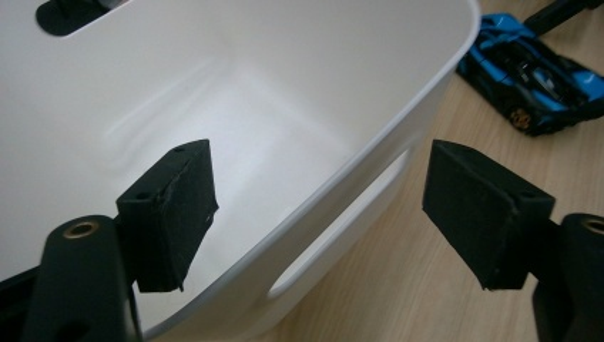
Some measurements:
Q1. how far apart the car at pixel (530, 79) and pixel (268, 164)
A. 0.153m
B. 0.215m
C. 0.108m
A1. B

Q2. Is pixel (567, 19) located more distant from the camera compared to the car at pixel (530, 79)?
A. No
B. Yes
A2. B

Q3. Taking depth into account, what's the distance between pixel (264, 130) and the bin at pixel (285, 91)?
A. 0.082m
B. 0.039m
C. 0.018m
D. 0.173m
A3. B

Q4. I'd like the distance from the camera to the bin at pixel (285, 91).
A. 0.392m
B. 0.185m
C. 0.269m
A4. C

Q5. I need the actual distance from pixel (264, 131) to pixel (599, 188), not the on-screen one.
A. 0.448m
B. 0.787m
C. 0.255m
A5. C

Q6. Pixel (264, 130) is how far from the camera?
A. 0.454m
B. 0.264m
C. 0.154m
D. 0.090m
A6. B

